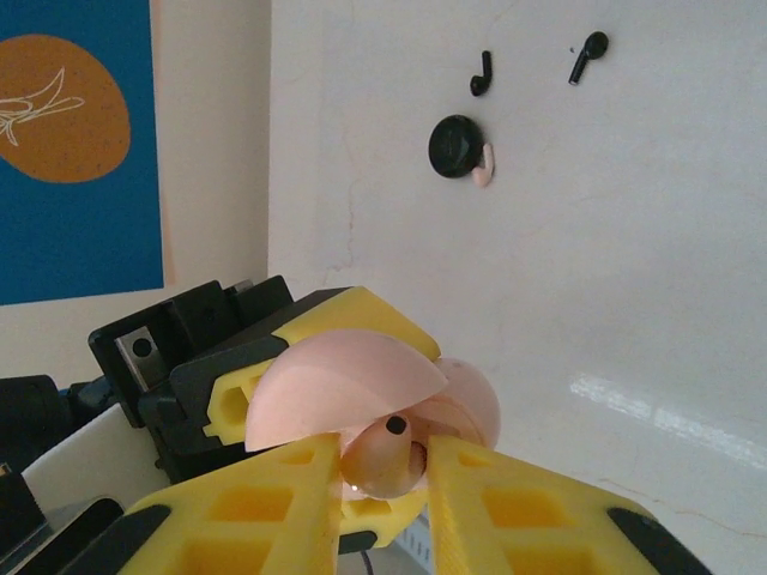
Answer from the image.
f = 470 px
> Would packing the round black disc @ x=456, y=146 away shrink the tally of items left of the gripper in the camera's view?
no
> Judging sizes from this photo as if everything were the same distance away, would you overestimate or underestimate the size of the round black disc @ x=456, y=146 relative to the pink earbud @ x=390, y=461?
underestimate
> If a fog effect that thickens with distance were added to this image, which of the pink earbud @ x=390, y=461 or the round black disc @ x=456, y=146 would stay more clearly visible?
the pink earbud
